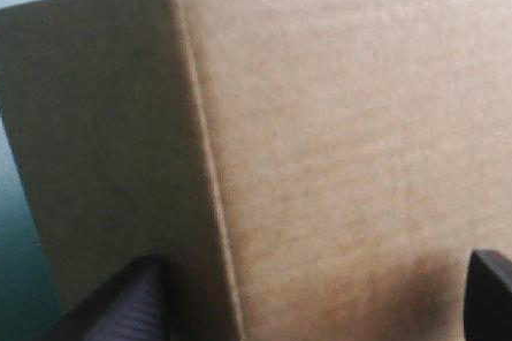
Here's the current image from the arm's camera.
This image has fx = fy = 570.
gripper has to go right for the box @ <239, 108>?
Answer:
No.
